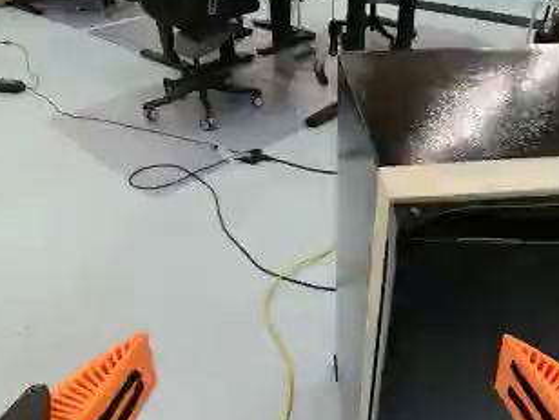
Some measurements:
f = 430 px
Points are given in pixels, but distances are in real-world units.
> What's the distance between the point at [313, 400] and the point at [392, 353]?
Roughly 697 mm in a straight line.
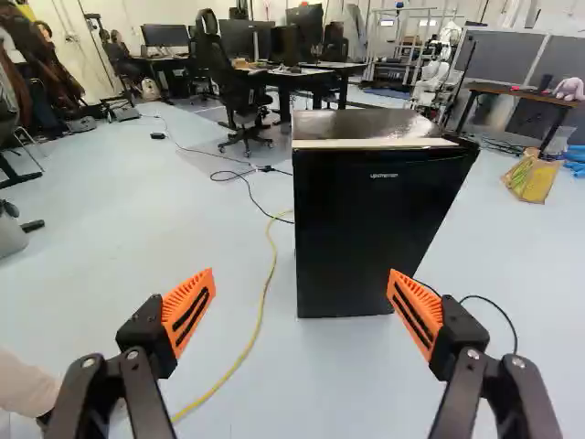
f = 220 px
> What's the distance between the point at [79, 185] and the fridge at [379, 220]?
Roughly 2738 mm in a straight line.
